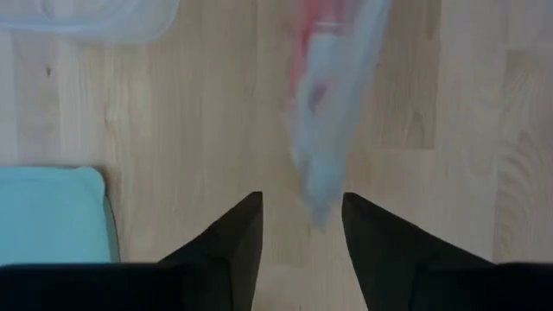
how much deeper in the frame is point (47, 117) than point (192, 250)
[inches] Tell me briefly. Point (47, 117) is 7 inches farther back.
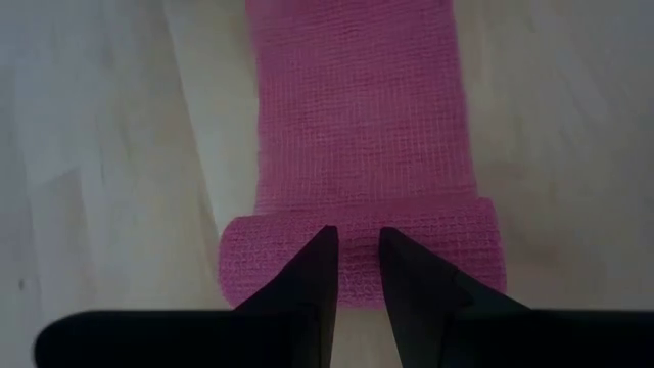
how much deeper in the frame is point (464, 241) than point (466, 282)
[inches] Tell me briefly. Point (464, 241) is 2 inches farther back.
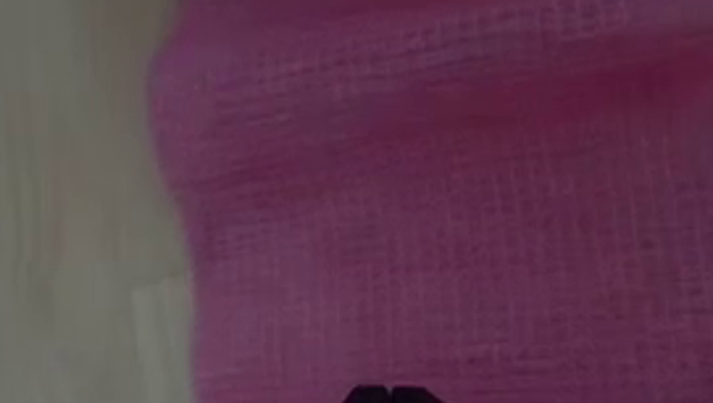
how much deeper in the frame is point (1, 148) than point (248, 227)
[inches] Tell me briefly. Point (1, 148) is 1 inch farther back.
